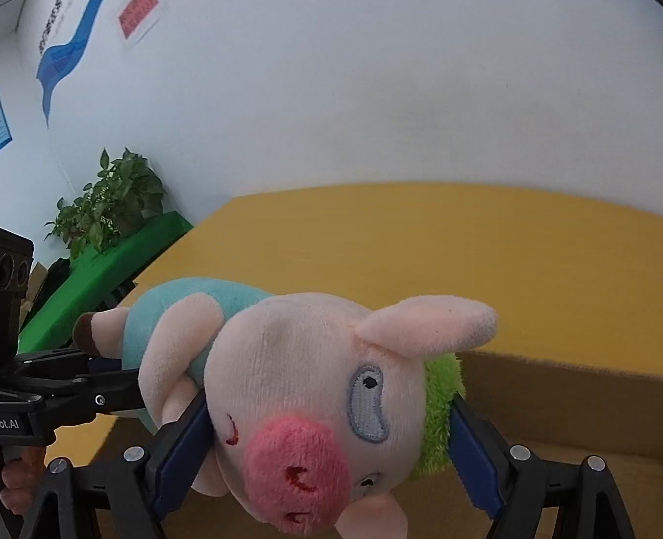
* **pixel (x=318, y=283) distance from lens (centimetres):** 38.1
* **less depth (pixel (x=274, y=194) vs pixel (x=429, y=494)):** pixel (x=429, y=494)
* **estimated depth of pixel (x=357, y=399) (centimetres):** 8.1
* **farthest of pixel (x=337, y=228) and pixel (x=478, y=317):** pixel (x=337, y=228)
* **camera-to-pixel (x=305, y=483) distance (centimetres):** 6.7
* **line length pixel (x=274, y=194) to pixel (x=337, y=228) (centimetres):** 32.8
